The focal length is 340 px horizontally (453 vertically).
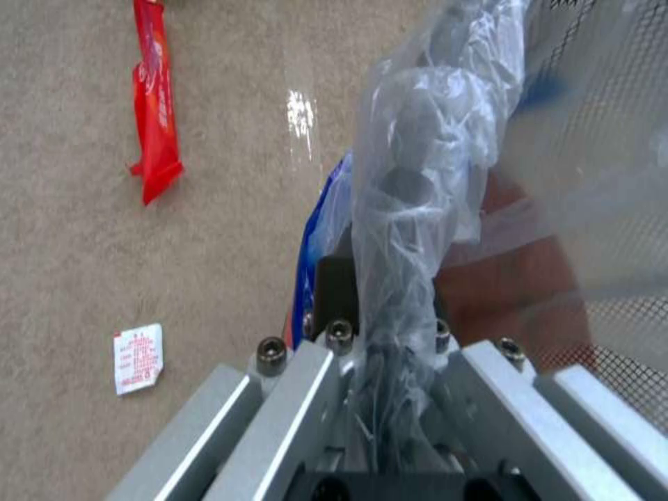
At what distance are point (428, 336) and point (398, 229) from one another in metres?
0.023

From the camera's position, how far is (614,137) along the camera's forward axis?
0.161 meters

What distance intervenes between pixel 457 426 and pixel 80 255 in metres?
0.430

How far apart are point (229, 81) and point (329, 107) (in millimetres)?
142

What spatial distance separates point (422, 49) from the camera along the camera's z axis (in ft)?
0.337

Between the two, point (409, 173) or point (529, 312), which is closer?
point (409, 173)

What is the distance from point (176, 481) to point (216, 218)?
1.244 feet

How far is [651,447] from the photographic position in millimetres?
61

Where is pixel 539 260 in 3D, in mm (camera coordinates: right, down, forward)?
(123, 5, 205)

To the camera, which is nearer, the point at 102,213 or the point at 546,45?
the point at 546,45

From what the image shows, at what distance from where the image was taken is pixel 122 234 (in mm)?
390

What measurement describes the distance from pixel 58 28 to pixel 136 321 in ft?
1.072

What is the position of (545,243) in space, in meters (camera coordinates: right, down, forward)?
(0.123, -0.003, 0.200)

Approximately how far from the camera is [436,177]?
0.098 m

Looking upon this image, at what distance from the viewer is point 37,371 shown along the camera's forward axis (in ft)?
1.112

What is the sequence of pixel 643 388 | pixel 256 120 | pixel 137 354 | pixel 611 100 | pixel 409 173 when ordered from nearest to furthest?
pixel 409 173
pixel 611 100
pixel 643 388
pixel 137 354
pixel 256 120

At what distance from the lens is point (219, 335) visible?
0.379 metres

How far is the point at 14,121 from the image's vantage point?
15.89 inches

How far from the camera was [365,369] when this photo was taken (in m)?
0.093

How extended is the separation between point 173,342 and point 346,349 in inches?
13.08

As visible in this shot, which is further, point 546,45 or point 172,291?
point 172,291

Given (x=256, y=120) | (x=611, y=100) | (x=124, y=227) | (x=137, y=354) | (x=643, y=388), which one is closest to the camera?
(x=611, y=100)

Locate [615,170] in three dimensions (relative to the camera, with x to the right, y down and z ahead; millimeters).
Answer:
(136, -29, 166)
